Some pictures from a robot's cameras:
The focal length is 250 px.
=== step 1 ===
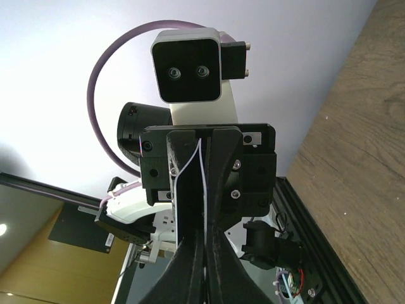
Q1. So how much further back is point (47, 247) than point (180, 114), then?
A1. ~2421 millimetres.

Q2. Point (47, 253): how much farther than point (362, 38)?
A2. ~2045 millimetres.

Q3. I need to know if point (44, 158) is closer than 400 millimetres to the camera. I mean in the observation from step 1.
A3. Nope.

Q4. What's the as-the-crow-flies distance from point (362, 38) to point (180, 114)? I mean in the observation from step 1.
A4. ~605 millimetres.

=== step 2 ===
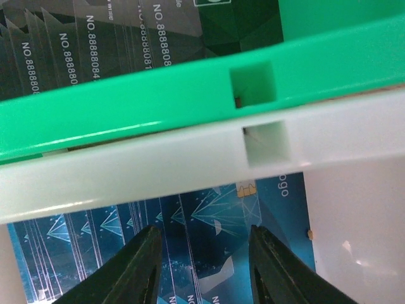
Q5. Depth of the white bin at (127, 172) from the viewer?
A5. ~45 millimetres.

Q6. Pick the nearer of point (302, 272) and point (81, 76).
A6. Point (302, 272).

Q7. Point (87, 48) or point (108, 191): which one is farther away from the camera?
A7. Point (87, 48).

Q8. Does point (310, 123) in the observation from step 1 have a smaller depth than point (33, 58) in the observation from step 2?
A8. Nope.

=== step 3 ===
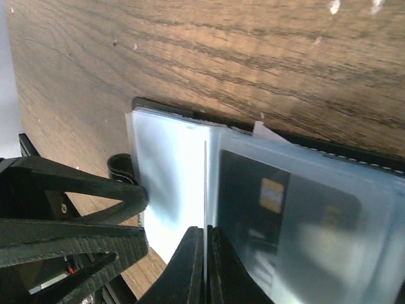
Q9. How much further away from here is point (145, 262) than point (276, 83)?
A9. ~109 millimetres.

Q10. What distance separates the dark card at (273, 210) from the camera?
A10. ~93 millimetres.

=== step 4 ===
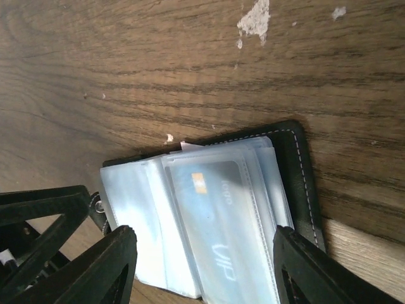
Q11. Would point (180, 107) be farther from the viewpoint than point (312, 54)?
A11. Yep.

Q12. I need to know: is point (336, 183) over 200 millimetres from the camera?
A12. Nope.

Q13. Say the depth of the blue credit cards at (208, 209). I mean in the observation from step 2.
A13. ~104 millimetres.

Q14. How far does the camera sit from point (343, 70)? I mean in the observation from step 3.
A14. ~74 millimetres.

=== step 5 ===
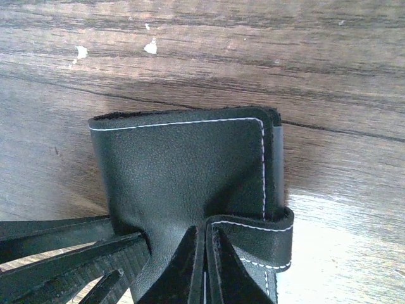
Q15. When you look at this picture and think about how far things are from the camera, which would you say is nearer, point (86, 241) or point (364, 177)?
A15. Point (364, 177).

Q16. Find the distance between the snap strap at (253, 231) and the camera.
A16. ~92 millimetres.

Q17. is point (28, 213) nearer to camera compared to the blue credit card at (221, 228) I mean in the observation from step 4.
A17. Nope.

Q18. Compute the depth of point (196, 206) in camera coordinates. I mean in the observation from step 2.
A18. ~104 millimetres.

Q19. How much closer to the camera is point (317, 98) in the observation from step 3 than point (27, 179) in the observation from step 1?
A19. 755 millimetres.

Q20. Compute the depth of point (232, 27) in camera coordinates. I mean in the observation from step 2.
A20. ~97 millimetres.

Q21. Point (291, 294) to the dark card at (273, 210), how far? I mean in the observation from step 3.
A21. ~34 millimetres.

